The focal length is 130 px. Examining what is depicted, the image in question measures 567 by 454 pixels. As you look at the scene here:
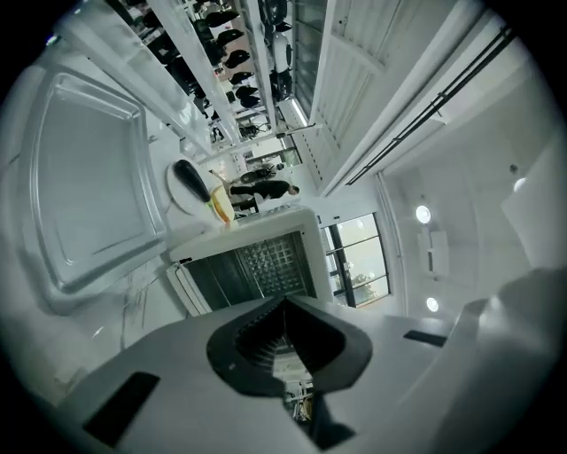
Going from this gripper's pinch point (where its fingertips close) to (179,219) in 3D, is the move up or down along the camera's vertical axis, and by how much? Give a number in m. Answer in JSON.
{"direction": "up", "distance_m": 0.079}

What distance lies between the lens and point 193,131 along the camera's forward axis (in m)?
1.03

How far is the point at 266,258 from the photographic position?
1.533 feet

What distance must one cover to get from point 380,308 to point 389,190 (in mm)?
4529

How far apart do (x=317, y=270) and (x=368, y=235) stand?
5.47 metres

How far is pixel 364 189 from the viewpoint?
4.43m

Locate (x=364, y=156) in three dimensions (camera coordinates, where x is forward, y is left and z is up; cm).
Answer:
(199.5, -148.0, 132.2)

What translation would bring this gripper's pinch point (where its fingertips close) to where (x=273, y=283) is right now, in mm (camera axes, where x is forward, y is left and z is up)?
(383, 40, -150)

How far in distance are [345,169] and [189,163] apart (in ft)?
9.98

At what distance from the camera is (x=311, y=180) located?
455.7 centimetres

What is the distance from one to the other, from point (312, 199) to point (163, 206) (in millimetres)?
4621

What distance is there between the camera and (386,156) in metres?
2.86

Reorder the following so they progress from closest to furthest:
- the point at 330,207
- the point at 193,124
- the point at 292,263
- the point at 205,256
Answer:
the point at 205,256, the point at 292,263, the point at 193,124, the point at 330,207

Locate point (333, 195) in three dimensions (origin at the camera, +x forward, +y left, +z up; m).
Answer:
(4.505, -1.841, 1.238)

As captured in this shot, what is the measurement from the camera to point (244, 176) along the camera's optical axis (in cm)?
363.2

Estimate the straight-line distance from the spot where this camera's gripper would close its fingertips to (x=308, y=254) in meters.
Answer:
0.10

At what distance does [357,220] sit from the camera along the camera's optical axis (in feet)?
15.14

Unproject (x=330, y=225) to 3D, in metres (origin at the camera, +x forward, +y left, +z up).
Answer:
(4.527, -1.687, 0.161)

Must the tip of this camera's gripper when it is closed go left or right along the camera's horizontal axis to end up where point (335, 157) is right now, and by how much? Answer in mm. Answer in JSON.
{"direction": "right", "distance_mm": 1248}

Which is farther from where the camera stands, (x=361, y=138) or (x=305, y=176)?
(x=305, y=176)

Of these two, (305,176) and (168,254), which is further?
(305,176)

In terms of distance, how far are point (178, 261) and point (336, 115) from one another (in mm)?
3466

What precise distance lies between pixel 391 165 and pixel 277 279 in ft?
17.41

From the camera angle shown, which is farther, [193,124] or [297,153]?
[297,153]

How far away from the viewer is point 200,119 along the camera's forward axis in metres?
1.20

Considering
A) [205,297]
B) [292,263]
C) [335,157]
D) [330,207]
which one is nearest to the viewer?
[205,297]

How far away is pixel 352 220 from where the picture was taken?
462.2 centimetres
